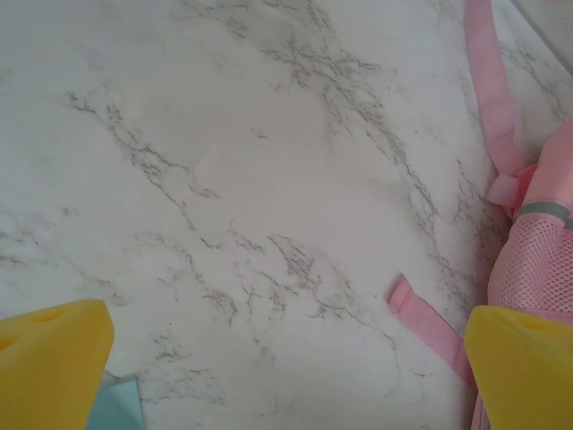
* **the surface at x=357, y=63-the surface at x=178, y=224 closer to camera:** The surface at x=178, y=224.
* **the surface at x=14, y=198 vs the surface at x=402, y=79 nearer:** The surface at x=14, y=198.
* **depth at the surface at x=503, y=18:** 13.1 inches.
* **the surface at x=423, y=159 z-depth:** 11.2 inches.
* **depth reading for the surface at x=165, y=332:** 7.9 inches.
